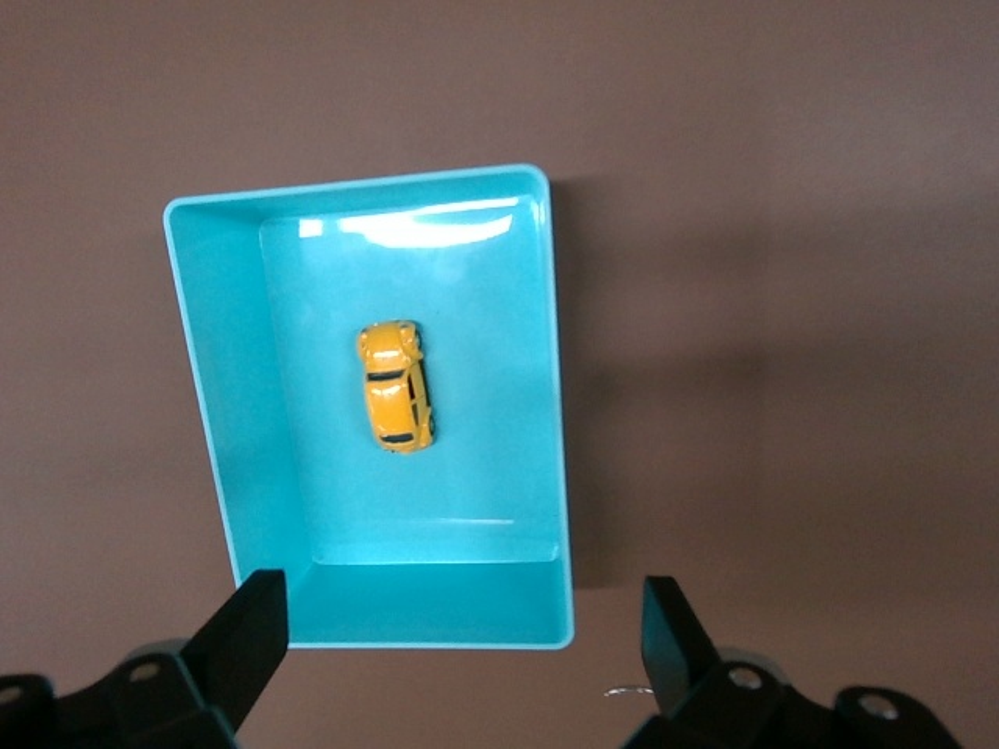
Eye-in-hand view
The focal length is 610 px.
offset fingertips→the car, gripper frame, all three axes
Shift 3 in to the left, 0 in up and 12 in forward.
